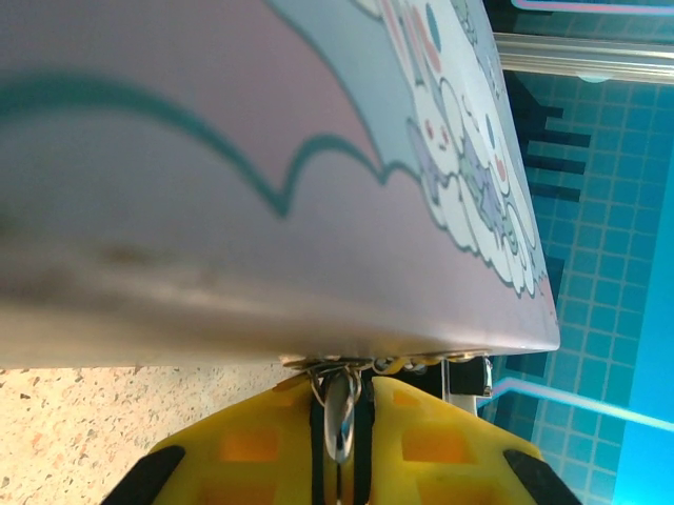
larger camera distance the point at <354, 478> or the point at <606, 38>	The point at <606, 38>
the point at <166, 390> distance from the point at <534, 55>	27.2 in
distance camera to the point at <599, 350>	22.6 in
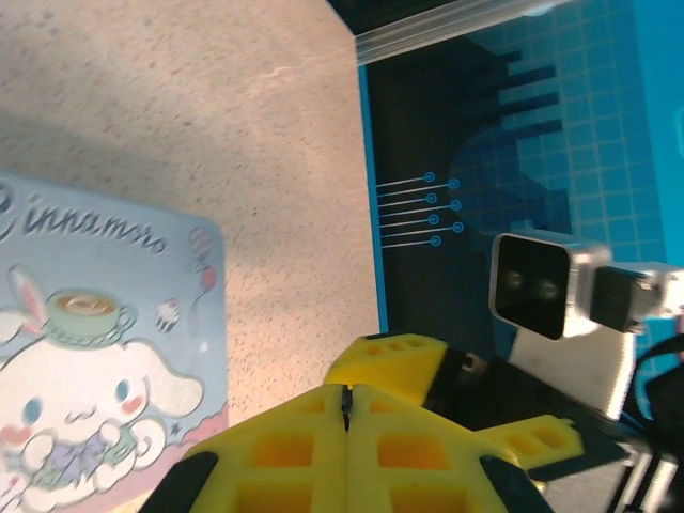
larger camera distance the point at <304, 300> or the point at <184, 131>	The point at <304, 300>
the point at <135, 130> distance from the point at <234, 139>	4.3 in
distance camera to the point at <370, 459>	2.4 in
